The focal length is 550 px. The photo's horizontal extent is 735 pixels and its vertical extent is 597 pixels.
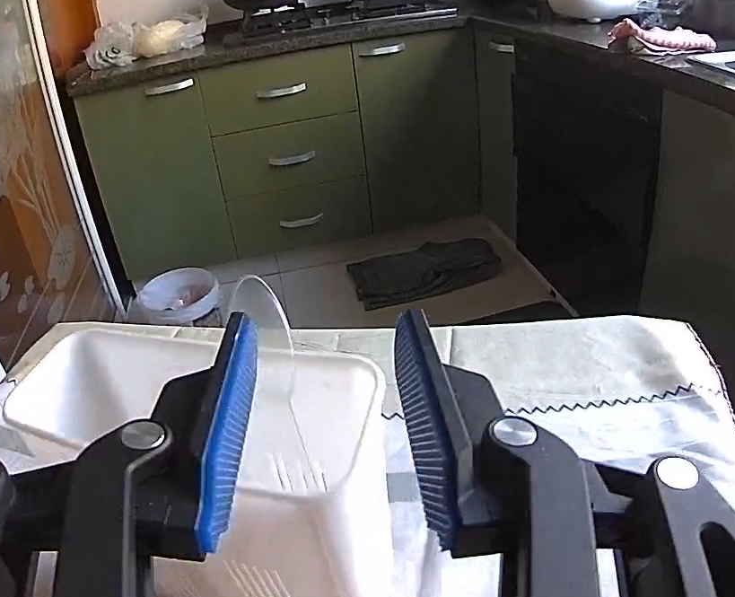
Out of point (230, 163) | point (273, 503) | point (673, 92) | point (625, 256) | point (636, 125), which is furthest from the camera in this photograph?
point (230, 163)

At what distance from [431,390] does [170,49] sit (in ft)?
5.931

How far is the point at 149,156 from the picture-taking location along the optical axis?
5.111ft

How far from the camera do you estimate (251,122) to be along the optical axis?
1.575 m

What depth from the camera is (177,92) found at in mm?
1469

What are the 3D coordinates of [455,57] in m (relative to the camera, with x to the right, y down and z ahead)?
(0.286, -0.735, 1.592)

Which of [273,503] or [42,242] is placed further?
[42,242]

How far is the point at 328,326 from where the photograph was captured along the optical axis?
1.634 metres

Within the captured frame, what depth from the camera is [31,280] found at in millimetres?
1100

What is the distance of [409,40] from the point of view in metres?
1.535

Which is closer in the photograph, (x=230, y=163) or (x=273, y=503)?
(x=273, y=503)

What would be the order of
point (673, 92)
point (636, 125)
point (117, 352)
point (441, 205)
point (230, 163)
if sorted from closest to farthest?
point (117, 352), point (673, 92), point (636, 125), point (230, 163), point (441, 205)

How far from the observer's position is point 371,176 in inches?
69.40

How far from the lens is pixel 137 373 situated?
22.4 centimetres

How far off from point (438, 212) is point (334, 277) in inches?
16.83

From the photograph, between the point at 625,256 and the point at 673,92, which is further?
the point at 625,256

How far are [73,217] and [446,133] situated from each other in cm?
119.7

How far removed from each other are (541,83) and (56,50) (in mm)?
1393

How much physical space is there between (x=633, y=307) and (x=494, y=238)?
0.795m

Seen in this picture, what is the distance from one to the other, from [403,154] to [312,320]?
1.974 feet

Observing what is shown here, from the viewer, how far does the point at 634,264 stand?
3.584ft

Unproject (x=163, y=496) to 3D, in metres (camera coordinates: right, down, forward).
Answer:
(-0.029, 0.030, 0.074)

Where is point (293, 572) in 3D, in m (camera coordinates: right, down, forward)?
(-0.025, 0.103, 0.188)
